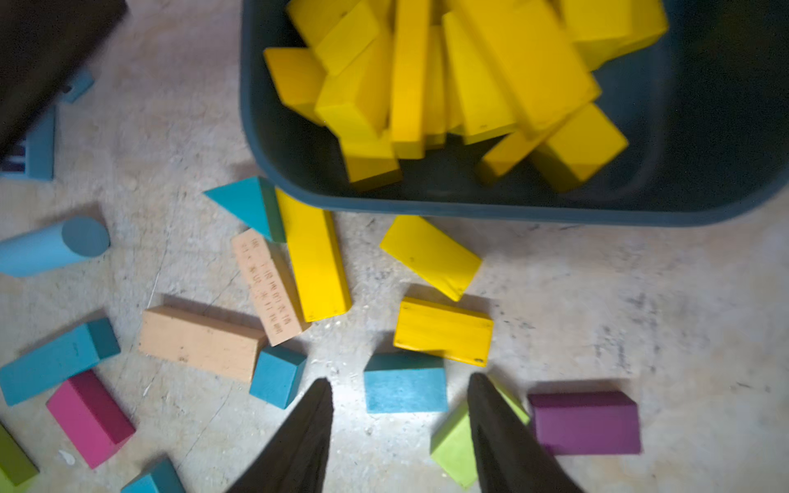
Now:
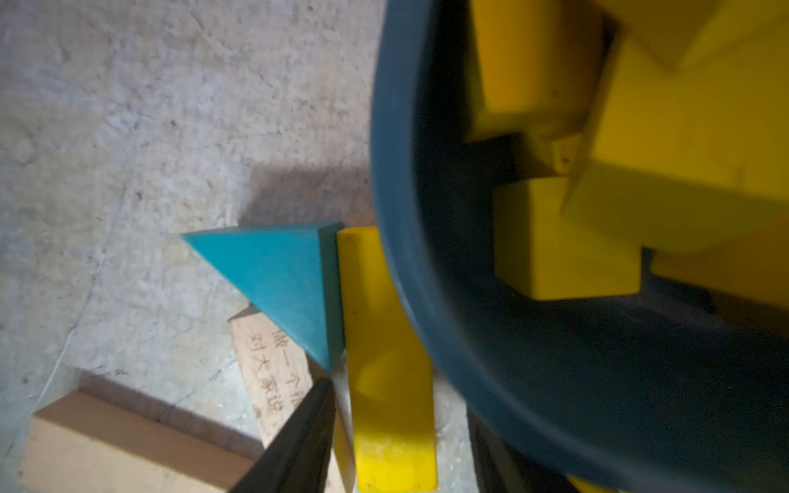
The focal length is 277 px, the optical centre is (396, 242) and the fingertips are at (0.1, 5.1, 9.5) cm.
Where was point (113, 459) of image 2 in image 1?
[183, 326]
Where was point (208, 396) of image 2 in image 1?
[228, 295]
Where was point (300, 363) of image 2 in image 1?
[266, 254]
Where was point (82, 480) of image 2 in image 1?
[169, 341]
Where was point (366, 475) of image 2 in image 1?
[308, 310]
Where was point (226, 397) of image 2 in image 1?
[237, 294]
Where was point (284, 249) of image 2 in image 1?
[245, 188]
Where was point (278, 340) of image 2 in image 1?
[254, 244]
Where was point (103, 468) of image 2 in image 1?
[178, 333]
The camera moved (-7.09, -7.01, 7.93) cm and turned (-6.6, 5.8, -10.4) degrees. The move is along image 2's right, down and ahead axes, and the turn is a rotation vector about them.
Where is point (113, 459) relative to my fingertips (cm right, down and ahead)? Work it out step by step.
Match in image 1: (183, 326)
Lens distortion: small
With the camera's turn undone = (183, 326) rotated by (6.6, -5.8, 10.4) degrees = (130, 254)
Parallax in y = 254 − 459 = -205 px
Pixels from centre = 254 − 242 = 12 px
Depth = (focal length × move down − pixels from centre × move ahead) ÷ parallax = (277 × (-7.01) − 12 × 7.93) ÷ (-205) = (-1941.77 − 95.16) ÷ (-205) = -2036.93 ÷ (-205) = 9.9 cm
Right of the camera ≈ -10.1 cm
Down from the camera ≈ 7.3 cm
Offset = (right, down, depth) − fingertips = (-10.1, 7.3, 9.9) − (0.1, 5.1, 9.5) = (-10.2, 2.2, 0.4) cm
Between the fingers? no
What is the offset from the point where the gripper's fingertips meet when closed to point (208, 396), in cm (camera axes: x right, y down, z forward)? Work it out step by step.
Match in image 1: (228, 295)
Lens distortion: small
With the camera's turn undone = (228, 295) rotated by (6.6, -5.8, 10.4) degrees = (184, 230)
Parallax in y = 230 − 396 = -166 px
Pixels from centre = 230 − 242 = -12 px
Depth = (focal length × move down − pixels from centre × move ahead) ÷ parallax = (277 × (-7.01) − (-12) × 7.93) ÷ (-166) = (-1941.77 − (-95.16)) ÷ (-166) = -1846.61 ÷ (-166) = 11.1 cm
Right of the camera ≈ -7.6 cm
Down from the camera ≈ 5.8 cm
Offset = (right, down, depth) − fingertips = (-7.6, 5.8, 11.1) − (0.1, 5.1, 9.5) = (-7.7, 0.7, 1.6) cm
Between the fingers? no
